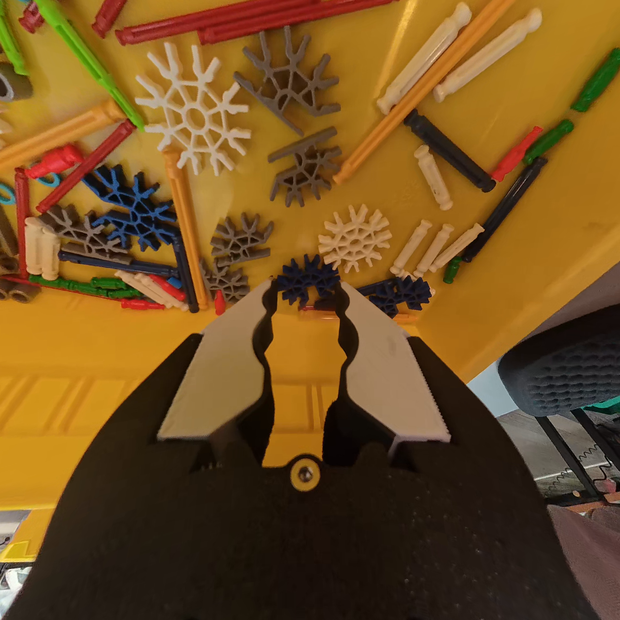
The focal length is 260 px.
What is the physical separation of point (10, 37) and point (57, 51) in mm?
10

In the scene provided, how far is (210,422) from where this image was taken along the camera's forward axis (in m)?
0.066

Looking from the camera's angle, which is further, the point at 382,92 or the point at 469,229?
the point at 469,229

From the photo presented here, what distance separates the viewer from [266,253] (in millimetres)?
136

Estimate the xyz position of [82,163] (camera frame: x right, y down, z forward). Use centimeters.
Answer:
(-8.9, -5.7, 10.2)

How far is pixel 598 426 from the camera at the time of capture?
88.63 inches

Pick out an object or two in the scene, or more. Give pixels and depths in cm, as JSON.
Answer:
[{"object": "dark blue snowflake connector", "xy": [307, 280], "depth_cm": 14.8}, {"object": "yellow bin", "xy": [503, 234], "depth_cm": 13.6}, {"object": "cream snowflake connector", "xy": [355, 243], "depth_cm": 14.0}]

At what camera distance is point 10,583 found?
137.8cm

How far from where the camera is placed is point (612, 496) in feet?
4.239

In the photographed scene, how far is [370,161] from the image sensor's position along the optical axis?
113 millimetres

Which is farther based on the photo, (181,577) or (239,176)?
(239,176)

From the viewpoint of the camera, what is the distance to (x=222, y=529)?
0.045 meters

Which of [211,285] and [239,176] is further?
[211,285]

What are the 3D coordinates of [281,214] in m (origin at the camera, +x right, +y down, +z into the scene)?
(-0.014, -0.046, 0.126)

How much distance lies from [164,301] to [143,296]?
0.45 inches

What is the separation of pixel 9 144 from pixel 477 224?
8.09 inches

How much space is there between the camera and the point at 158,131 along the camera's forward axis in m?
0.094

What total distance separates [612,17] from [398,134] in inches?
2.90
